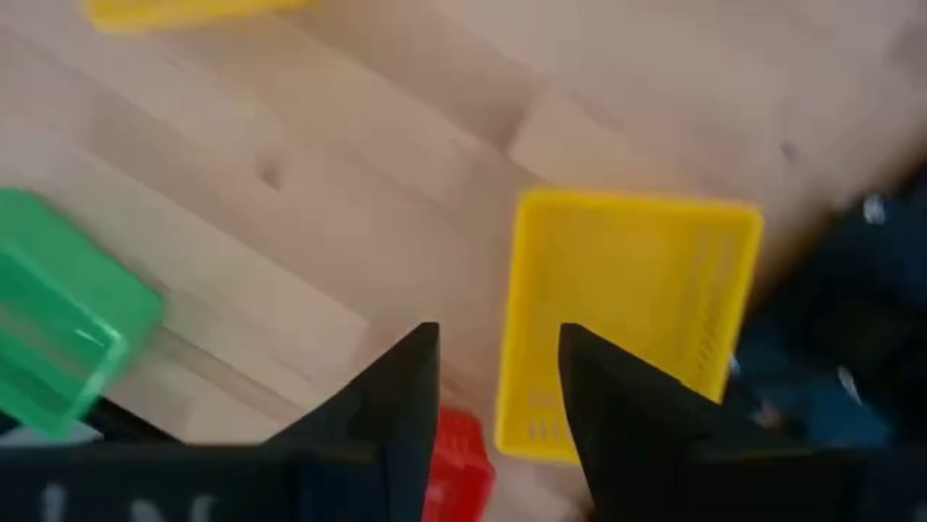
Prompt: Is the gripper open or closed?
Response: The gripper is open, with a gap between its two fingers.

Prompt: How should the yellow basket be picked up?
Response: Grip one of its rim walls gently between the fingers and lift it slowly, keeping it level.

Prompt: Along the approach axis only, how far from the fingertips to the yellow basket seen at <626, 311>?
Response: 16.9 centimeters

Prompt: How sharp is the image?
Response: Blurry and soft.

